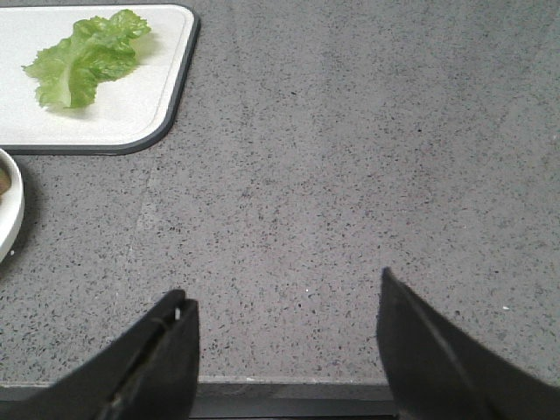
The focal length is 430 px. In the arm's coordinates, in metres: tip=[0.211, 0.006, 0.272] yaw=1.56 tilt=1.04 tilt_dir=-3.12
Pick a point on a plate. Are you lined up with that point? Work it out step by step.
Plate: at (16, 206)
Where the gripper would land if lowered vertically: below the image
Error right in the image ≈ -0.214 m
Error up in the image ≈ 0.161 m
Image right, in the arm's axes = (cos(yaw), sin(yaw)) = (cos(1.56), sin(1.56)) = (0.011, 1.000)
Image up, in the arm's axes = (-sin(yaw), cos(yaw)) = (-1.000, 0.011)
Move = error right * image right + error up * image up = -0.214 * (0.011, 1.000) + 0.161 * (-1.000, 0.011) = (-0.163, -0.212) m
Goal = tip + move = (0.211, 0.006) + (-0.163, -0.212) = (0.048, -0.206) m
Length of the move = sqrt((-0.163)^2 + (-0.212)^2) = 0.267 m
Lined up (within 0.02 m)? 0.267 >= 0.02, so no
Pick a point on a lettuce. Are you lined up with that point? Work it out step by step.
Lettuce: at (98, 54)
Where the gripper would land if lowered vertically: below the image
Error right in the image ≈ -0.195 m
Error up in the image ≈ 0.351 m
Image right, in the arm's axes = (cos(yaw), sin(yaw)) = (cos(1.56), sin(1.56)) = (0.011, 1.000)
Image up, in the arm's axes = (-sin(yaw), cos(yaw)) = (-1.000, 0.011)
Move = error right * image right + error up * image up = -0.195 * (0.011, 1.000) + 0.351 * (-1.000, 0.011) = (-0.353, -0.191) m
Goal = tip + move = (0.211, 0.006) + (-0.353, -0.191) = (-0.142, -0.185) m
Length of the move = sqrt((-0.353)^2 + (-0.191)^2) = 0.401 m
Lined up (within 0.02 m)? 0.401 >= 0.02, so no
